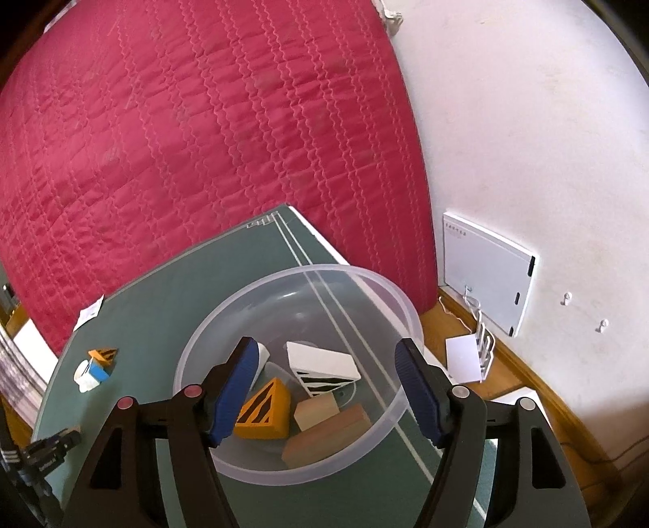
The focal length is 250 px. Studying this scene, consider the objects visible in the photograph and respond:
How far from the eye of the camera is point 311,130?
616 mm

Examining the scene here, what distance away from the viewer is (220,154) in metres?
0.567

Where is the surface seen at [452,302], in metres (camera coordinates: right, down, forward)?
(0.555, 0.110, 0.993)

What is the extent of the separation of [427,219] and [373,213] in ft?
0.825

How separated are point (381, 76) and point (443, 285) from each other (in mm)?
862

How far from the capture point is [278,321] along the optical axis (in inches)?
10.82

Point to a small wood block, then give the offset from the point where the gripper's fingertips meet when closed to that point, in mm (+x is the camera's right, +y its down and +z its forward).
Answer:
[316,410], offset (-7, 58, 31)

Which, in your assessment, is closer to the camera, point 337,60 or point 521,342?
point 337,60

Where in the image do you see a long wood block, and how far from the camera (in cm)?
[329, 439], 13.2 cm

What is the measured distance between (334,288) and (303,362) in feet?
0.413

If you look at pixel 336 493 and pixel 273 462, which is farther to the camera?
pixel 273 462

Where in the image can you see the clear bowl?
(300, 366)

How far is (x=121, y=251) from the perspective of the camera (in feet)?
1.843

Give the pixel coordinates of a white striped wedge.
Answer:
(325, 366)

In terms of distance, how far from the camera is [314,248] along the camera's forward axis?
0.397 m

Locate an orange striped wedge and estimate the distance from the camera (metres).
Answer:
(266,410), 0.156 metres

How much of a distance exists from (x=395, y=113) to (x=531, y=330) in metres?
0.817

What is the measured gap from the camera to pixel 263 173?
2.071ft

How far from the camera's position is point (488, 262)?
688mm

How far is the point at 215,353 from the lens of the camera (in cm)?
24.5

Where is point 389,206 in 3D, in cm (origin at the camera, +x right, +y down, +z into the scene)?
(21.2, -23.4, 79.3)

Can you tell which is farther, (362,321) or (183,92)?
(183,92)
